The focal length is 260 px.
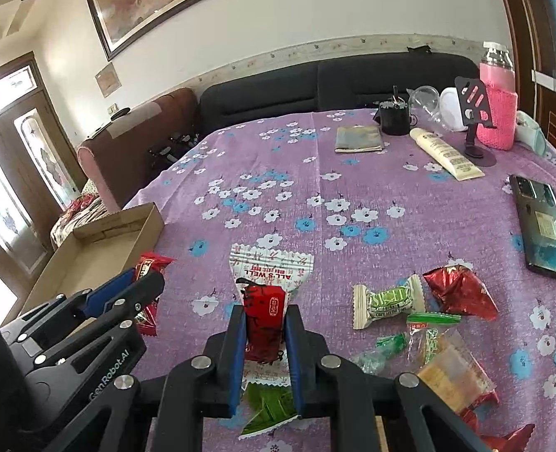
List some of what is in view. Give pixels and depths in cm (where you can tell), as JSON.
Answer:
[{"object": "green-labelled candy", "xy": [387, 301], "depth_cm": 15.8}, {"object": "yellow biscuit pack", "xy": [454, 370], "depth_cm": 9.7}, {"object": "red foil packet", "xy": [460, 291], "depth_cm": 13.3}, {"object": "cream tube", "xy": [445, 154], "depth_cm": 29.1}, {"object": "phone", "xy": [545, 229]}]

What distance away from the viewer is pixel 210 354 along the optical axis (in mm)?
78

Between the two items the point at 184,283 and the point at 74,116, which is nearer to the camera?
the point at 184,283

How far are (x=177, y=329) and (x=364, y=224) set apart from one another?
0.684 ft

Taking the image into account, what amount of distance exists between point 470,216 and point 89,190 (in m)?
2.865

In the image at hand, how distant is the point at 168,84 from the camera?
68.14 inches

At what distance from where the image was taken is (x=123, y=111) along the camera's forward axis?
1216mm

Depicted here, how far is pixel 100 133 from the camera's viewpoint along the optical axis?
3.484ft

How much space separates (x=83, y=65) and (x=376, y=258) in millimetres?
3079

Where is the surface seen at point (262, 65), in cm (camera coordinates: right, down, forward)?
(-8.9, -109.1, 147.8)

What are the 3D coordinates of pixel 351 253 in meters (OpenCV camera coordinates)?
(0.068, 0.024, 0.227)

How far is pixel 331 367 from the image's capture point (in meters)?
0.070

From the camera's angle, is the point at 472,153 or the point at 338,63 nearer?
the point at 472,153

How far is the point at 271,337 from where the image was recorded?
0.107 m

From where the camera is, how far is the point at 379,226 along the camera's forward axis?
0.803 ft

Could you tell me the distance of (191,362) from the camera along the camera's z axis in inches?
2.76

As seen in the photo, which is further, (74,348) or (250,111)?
(250,111)

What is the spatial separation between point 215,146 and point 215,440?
58.7 centimetres
